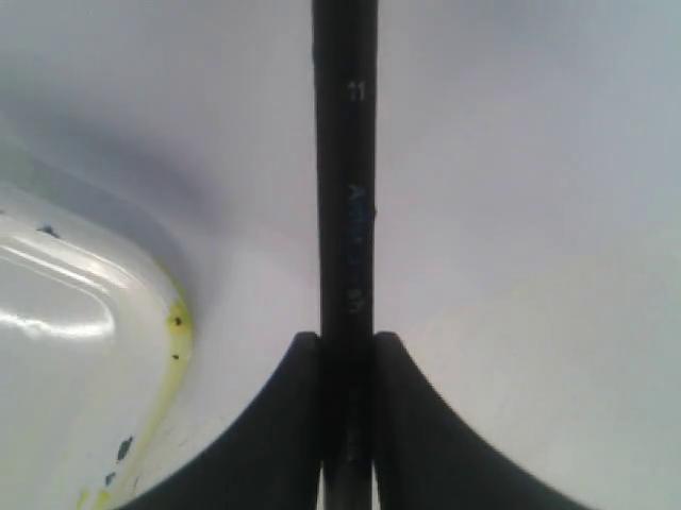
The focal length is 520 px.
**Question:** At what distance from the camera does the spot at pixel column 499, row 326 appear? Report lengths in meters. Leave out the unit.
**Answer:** 0.169

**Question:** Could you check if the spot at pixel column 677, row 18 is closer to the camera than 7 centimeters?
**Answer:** No.

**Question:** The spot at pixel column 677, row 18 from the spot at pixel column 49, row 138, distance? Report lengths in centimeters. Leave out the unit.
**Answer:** 17.3

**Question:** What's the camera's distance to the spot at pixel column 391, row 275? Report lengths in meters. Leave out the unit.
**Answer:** 0.155

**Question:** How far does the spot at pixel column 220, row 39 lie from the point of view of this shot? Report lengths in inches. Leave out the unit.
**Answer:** 5.0

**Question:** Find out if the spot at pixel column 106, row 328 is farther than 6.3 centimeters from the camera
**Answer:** Yes.

